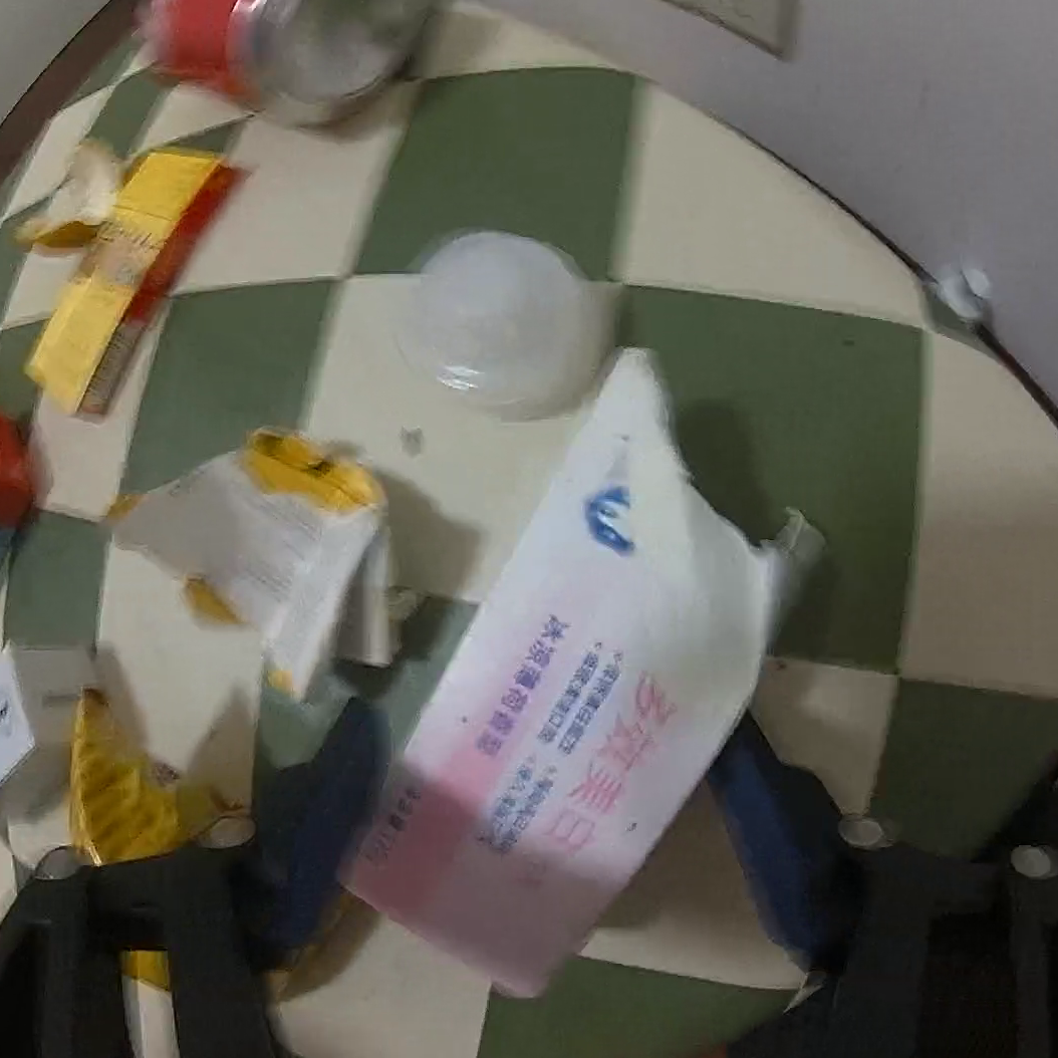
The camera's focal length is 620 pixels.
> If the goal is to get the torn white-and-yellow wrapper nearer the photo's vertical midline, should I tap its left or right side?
left
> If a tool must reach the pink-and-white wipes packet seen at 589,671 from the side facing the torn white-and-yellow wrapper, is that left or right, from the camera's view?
left
